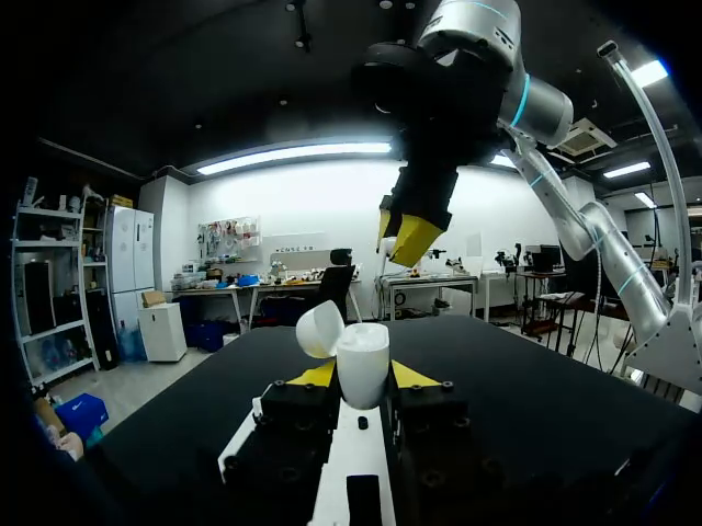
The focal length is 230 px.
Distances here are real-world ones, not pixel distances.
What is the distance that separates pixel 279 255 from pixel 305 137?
5.443 ft

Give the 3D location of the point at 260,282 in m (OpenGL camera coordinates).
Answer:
(-1.360, -0.080, -2.738)

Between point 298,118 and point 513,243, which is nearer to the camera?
point 298,118

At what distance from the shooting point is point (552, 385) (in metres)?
0.226

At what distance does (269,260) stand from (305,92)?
2.373m

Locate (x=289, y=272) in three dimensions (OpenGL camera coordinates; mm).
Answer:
(-1049, 49, -2993)

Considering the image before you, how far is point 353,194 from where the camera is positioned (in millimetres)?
3101

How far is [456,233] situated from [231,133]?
11.951ft

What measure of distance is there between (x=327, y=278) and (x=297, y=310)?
469 mm

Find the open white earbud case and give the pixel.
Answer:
[362, 349]

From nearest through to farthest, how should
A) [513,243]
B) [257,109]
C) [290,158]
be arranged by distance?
[257,109] → [290,158] → [513,243]

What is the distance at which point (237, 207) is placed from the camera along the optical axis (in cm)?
299.1

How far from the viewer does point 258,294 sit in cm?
275.6

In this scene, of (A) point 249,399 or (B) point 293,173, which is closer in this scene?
(A) point 249,399

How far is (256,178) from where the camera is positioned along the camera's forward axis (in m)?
3.013

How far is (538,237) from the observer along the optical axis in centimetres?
325.9

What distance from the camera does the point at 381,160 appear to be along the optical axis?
3130 mm

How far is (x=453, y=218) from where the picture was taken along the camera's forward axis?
3172mm
